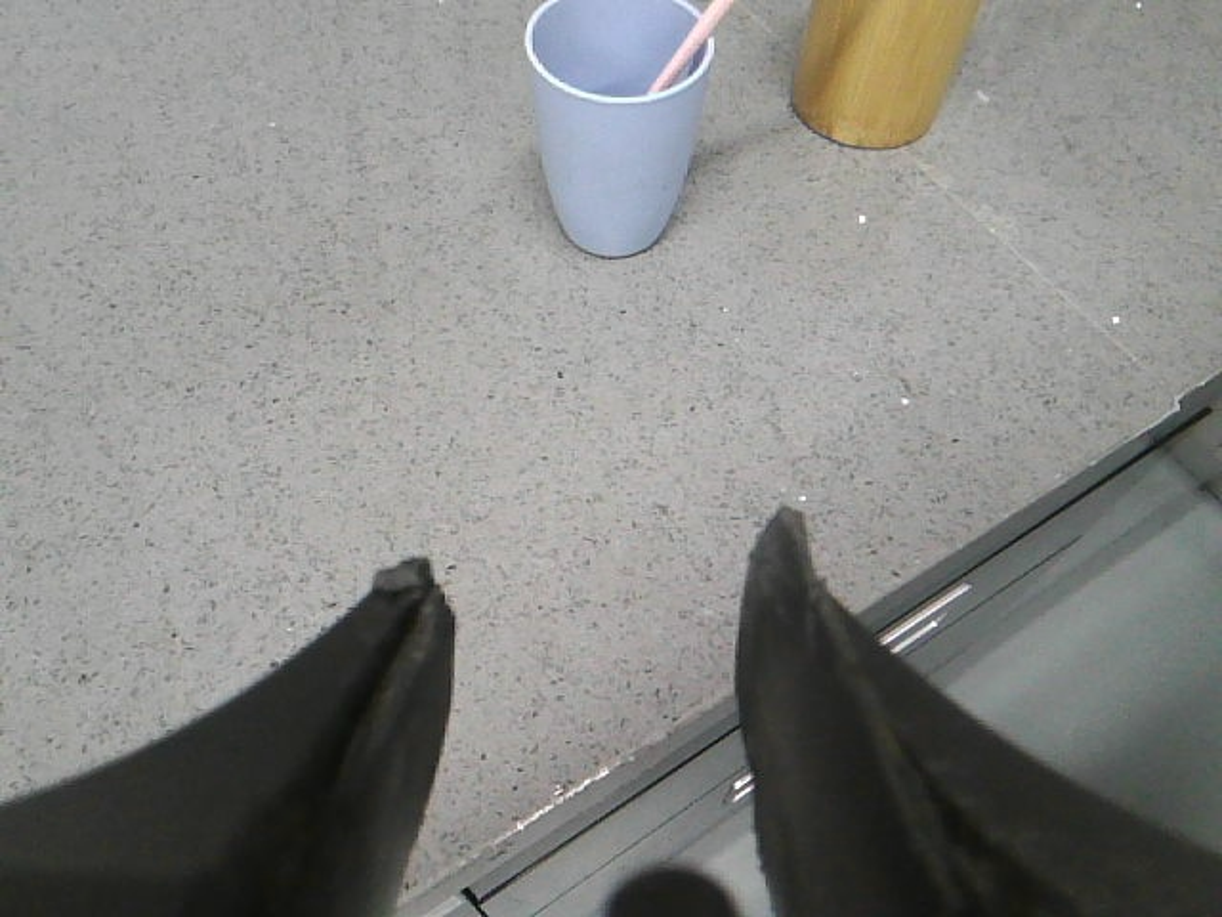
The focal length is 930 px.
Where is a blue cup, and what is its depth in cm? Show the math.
Pixel: (617, 144)
Edges: (539, 128), (697, 128)
Size in the image = 697 − 539 = 158 px
True size ≈ 6.8 cm
Distance = focal length × true size ÷ size in the image = 930 × 6.8 ÷ 158 = 40.0 cm
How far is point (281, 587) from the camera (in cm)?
36.8
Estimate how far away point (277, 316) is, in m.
0.440
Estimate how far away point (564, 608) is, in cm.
36.5
